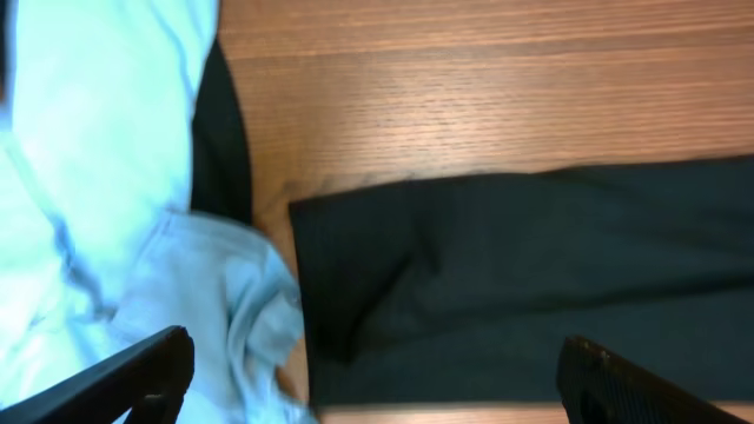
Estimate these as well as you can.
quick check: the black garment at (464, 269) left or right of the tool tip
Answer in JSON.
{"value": "right"}
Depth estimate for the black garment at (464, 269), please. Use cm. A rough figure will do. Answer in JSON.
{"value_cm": 30}
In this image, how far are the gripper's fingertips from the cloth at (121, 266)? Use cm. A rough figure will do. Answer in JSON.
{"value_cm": 24}
